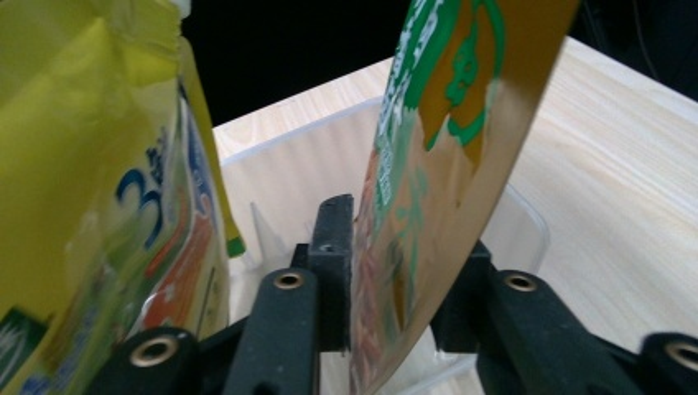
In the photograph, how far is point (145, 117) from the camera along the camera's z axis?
0.312 feet

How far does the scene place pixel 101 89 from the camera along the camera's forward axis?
7.8 centimetres

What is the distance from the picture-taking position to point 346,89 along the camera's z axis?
1.281 ft

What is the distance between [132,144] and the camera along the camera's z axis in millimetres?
90

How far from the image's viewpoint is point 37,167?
0.206 feet

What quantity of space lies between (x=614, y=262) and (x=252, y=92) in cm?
77.2

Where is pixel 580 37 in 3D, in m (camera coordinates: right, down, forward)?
(0.726, -0.503, 1.111)

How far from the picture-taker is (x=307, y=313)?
0.212 feet

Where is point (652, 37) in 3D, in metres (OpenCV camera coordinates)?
(0.861, -0.455, 1.008)

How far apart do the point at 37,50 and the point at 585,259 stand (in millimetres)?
269

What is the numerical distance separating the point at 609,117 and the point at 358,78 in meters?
0.241

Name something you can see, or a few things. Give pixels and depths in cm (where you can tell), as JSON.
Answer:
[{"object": "clear plastic bin", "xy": [287, 155]}, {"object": "yellow spouted pouch", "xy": [99, 165], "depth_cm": 7.9}]

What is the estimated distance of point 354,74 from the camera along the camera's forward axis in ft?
1.329

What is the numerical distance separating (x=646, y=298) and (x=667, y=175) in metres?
0.102

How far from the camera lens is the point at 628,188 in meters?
0.250

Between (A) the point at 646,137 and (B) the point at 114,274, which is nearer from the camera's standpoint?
(B) the point at 114,274

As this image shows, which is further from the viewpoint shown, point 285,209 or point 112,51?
point 285,209

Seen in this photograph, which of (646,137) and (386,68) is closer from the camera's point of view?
(646,137)
